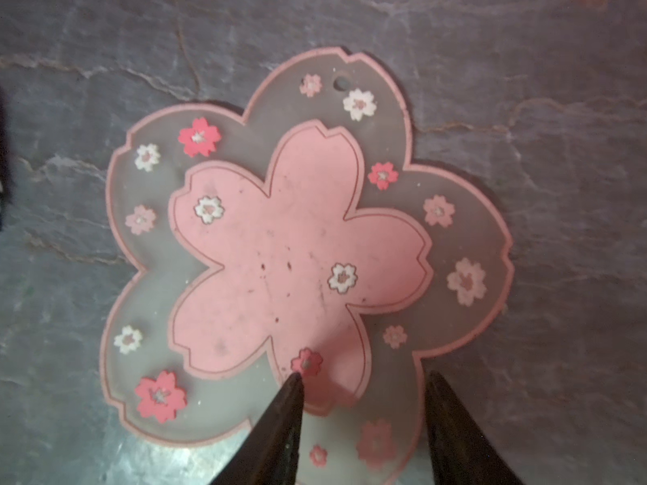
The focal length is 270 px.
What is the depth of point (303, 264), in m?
0.10
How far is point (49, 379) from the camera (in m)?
0.10
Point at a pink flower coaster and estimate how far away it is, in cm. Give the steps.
Pixel: (316, 255)
Opposite edges: (128, 259), (511, 273)
Span in the image = sqrt((511 - 128)^2 + (273 - 259)^2) = 383 px
True span ≈ 14.7 cm
Distance from the camera = focal length * true span / span in the image = 270 * 14.7 / 383 = 10.4 cm
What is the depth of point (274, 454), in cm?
6.6
